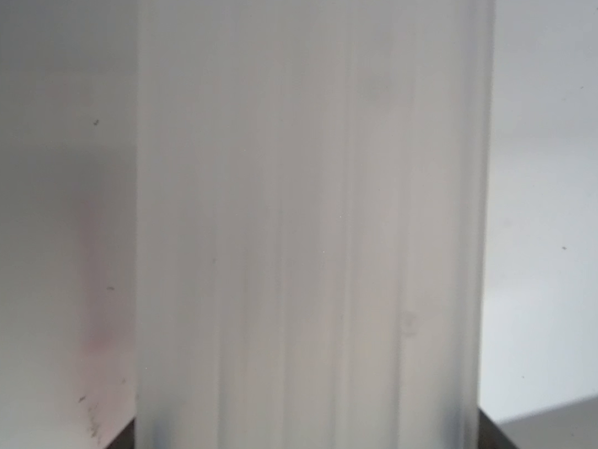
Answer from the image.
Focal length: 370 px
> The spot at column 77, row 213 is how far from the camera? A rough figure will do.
About 128 mm.
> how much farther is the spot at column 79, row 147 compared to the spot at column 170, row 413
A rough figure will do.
About 58 mm.
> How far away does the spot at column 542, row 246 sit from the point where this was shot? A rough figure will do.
About 158 mm.
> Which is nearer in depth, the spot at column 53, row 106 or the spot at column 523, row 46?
The spot at column 53, row 106.
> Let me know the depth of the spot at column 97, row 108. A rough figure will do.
About 127 mm.
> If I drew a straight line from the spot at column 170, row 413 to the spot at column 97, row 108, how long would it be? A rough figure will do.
About 100 mm.
